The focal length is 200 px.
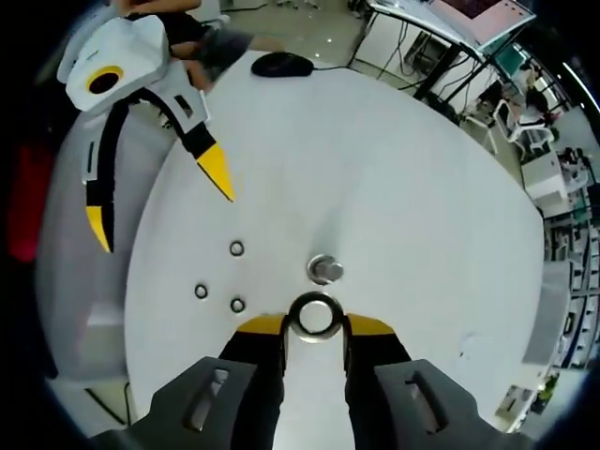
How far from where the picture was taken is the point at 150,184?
227mm

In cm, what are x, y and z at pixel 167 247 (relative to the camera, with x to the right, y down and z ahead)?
(-18.1, 2.5, 21.3)

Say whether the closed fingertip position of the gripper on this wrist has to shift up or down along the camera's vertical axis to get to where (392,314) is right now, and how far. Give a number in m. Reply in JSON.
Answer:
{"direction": "down", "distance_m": 0.055}

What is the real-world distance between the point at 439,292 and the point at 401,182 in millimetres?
181

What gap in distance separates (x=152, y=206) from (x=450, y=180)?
48.4cm

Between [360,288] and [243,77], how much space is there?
39.3 centimetres

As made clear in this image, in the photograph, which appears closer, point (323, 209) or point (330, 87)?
point (323, 209)

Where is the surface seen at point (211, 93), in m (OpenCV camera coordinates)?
(-0.164, -0.234, 0.258)

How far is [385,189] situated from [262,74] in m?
0.285

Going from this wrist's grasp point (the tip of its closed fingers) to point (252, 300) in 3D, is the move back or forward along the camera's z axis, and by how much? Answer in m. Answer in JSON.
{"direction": "forward", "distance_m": 0.091}

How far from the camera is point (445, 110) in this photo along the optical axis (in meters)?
1.048

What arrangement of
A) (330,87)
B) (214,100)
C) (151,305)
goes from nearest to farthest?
(151,305), (214,100), (330,87)

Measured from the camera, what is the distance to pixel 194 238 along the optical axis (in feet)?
0.721

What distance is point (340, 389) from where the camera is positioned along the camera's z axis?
8.14 inches

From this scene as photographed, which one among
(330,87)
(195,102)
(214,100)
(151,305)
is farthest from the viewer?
(330,87)

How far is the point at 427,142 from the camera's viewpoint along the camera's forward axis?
290 millimetres

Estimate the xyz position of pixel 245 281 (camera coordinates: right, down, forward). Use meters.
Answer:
(-0.071, 0.063, 0.219)

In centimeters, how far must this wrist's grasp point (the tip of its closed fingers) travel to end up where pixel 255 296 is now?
11.3

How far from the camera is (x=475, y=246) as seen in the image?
27.0cm

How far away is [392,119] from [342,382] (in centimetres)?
42.0

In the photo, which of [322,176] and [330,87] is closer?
[322,176]

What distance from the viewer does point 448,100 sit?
1015mm

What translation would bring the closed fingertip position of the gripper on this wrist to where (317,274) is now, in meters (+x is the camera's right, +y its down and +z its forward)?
(0.008, -0.012, 0.083)

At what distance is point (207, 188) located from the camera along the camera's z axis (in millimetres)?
232

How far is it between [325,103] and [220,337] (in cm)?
36.9

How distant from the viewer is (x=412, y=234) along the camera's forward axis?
25.5cm
